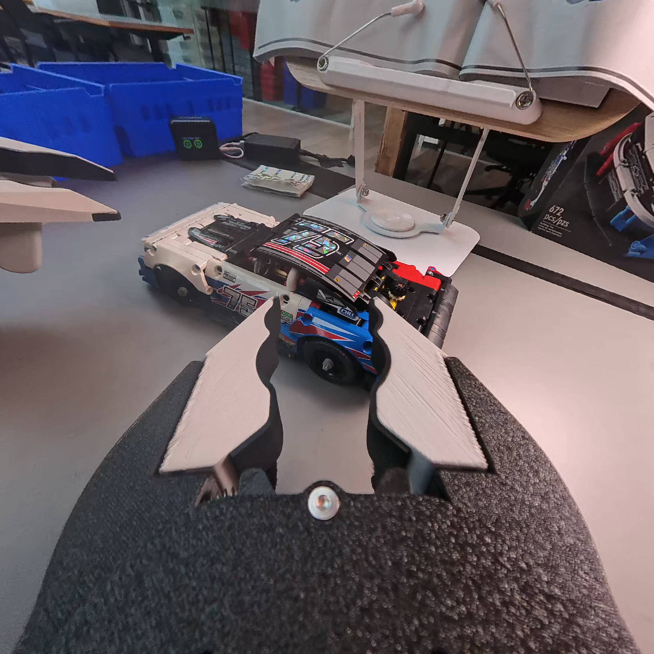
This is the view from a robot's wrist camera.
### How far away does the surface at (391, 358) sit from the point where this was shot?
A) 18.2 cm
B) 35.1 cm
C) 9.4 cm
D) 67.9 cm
C

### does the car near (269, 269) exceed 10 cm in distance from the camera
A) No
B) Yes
B

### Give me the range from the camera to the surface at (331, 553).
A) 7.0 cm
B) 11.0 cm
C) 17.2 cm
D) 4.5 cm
D

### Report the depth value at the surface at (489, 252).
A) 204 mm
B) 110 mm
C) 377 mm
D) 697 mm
C

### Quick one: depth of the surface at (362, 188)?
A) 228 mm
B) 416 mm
B

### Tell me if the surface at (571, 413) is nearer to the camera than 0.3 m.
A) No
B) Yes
B

